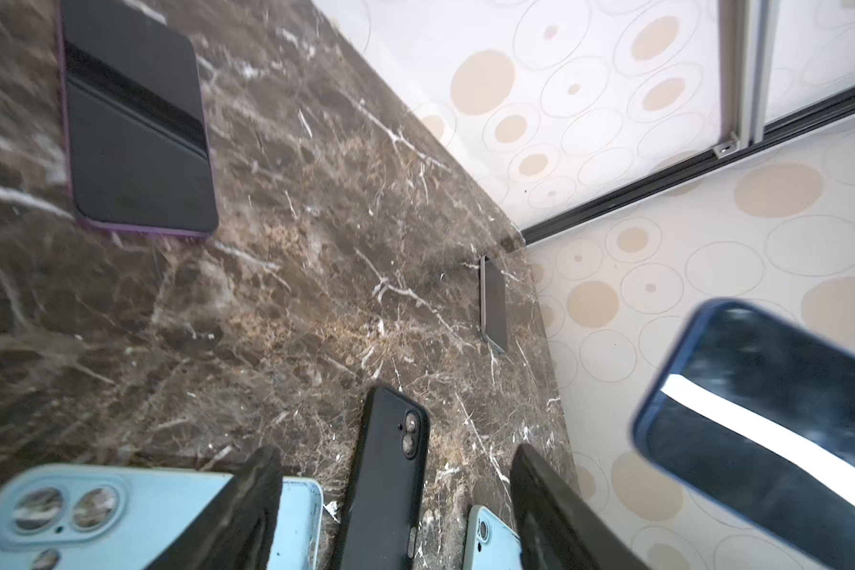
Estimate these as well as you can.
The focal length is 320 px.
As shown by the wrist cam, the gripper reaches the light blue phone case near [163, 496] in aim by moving down.
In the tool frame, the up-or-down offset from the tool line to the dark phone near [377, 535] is one hundred seventy-eight millimetres down.
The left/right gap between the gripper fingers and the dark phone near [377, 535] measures eleven millimetres left.
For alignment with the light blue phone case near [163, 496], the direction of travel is left.
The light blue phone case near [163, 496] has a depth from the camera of one hundred fifty-nine millimetres.
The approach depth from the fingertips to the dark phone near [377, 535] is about seventy-five millimetres.
